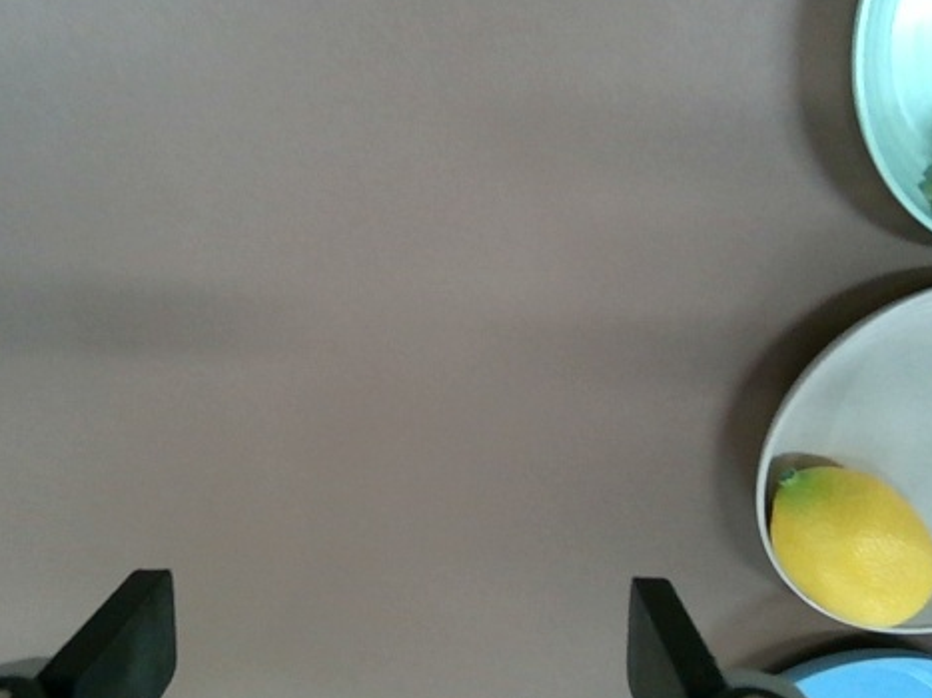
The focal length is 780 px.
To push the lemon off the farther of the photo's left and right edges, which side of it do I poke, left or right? Right.
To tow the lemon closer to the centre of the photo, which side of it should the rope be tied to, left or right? Left.
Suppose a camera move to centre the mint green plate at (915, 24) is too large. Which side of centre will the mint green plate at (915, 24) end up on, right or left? Left.
